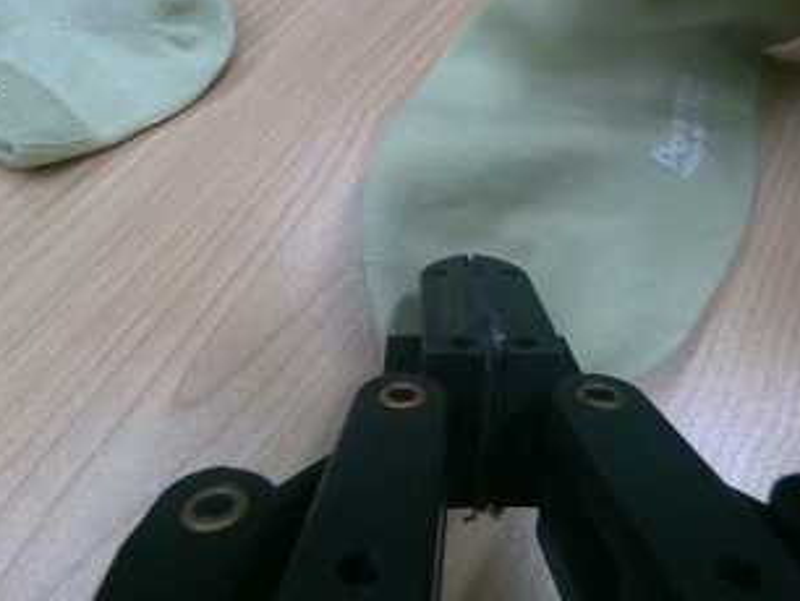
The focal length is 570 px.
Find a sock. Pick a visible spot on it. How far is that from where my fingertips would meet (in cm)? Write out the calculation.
Where the fingertips would meet: pixel (464, 325), depth ≈ 11.4 cm
Sock: pixel (568, 160), depth ≈ 11.4 cm
Ahead = object depth - fingertip depth = 11.4 - 11.4 = 0.0 cm
Right of the fingertips ≈ 2.1 cm
Down from the fingertips ≈ -3.3 cm
Total distance = √(ahead² + right² + down²) = √(0.0² + 2.1² + (-3.3)²) = 3.9 cm
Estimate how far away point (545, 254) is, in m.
0.10
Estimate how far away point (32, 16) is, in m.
0.15
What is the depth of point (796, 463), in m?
0.10
